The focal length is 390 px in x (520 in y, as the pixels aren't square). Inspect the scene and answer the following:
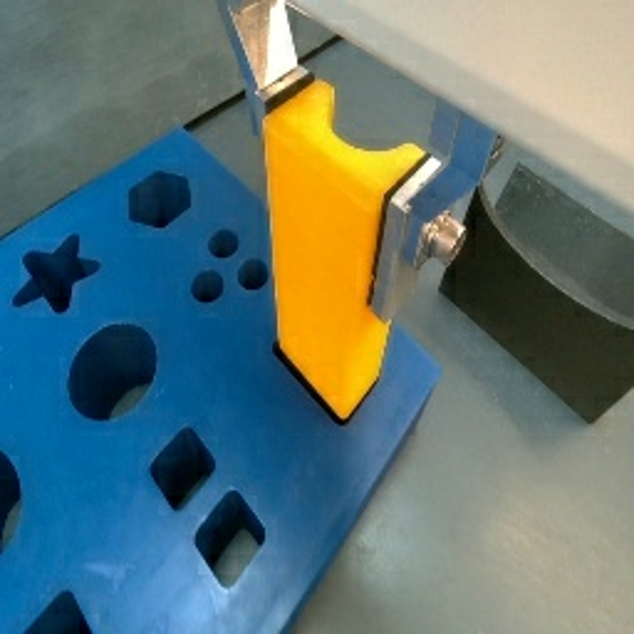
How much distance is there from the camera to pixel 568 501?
0.221 metres

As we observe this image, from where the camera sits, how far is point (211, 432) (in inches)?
7.04

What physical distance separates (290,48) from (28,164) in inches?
10.56

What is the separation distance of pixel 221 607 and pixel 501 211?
296 mm

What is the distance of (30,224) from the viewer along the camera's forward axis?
0.764ft

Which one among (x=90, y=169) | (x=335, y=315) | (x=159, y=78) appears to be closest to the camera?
(x=335, y=315)

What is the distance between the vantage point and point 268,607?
0.148m

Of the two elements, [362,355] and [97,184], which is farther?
[97,184]

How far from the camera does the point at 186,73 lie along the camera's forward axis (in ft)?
1.204

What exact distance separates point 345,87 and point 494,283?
24.5cm

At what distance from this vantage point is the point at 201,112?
15.22 inches

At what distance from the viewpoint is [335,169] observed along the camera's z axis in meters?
0.113

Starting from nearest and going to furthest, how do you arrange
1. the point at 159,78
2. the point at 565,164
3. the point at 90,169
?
the point at 565,164
the point at 90,169
the point at 159,78

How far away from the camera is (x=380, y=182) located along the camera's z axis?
10.9cm

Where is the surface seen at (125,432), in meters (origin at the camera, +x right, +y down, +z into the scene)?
(-0.085, 0.039, 0.177)

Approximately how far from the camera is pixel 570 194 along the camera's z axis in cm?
35.9

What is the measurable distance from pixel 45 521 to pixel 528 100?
0.194 meters

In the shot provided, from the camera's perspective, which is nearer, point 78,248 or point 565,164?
point 565,164

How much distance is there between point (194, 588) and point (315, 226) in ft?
0.373

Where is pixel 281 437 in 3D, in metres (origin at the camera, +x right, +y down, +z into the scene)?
(-0.013, 0.041, 0.179)

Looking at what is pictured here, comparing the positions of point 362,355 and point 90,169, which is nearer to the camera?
point 362,355

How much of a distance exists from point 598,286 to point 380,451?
219 millimetres

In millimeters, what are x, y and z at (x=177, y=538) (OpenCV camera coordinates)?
(-54, 67, 157)
